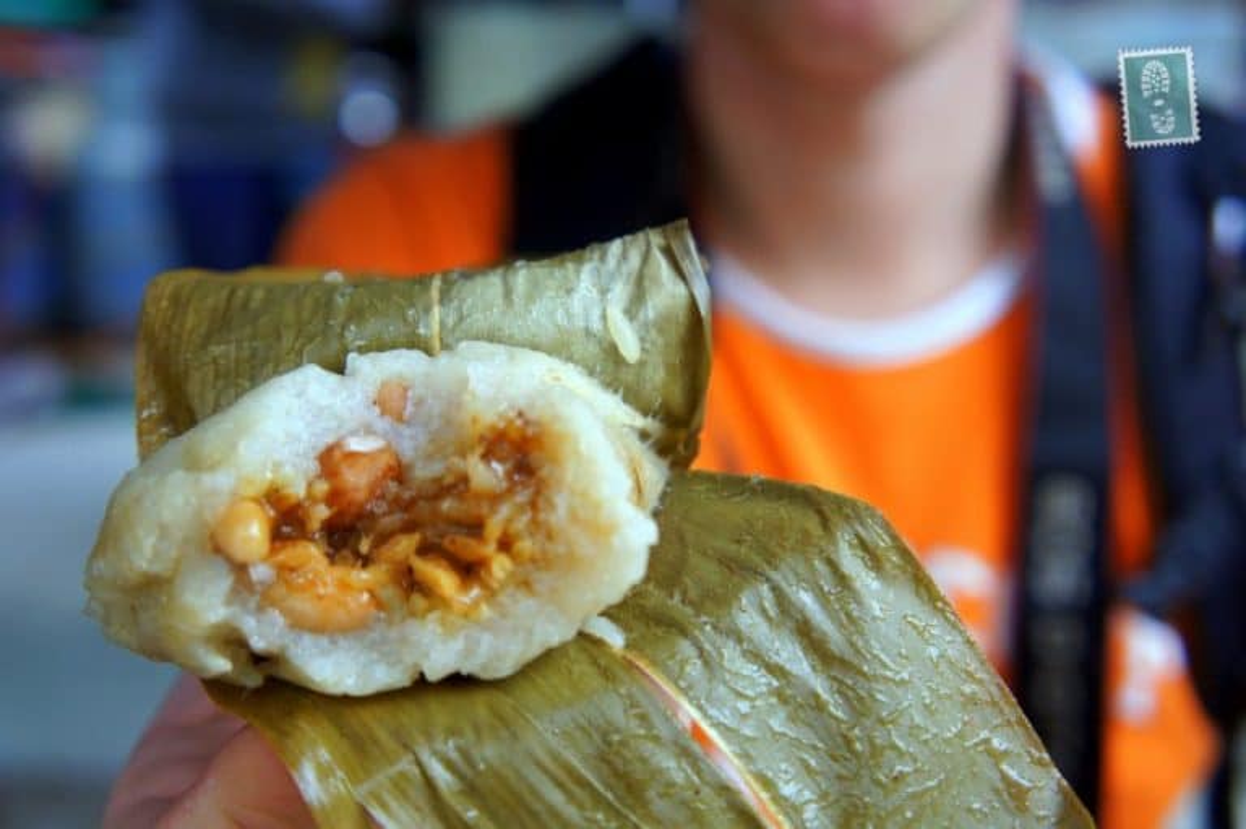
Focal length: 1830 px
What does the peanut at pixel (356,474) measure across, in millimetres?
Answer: 9 mm
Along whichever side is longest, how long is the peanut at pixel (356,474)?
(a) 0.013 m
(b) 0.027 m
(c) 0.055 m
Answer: a
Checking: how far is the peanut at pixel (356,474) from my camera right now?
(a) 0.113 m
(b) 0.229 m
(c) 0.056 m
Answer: b
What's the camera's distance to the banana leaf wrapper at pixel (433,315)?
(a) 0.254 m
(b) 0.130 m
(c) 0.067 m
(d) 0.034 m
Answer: a
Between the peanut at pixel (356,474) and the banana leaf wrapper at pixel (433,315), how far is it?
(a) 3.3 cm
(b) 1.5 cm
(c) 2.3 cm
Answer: a
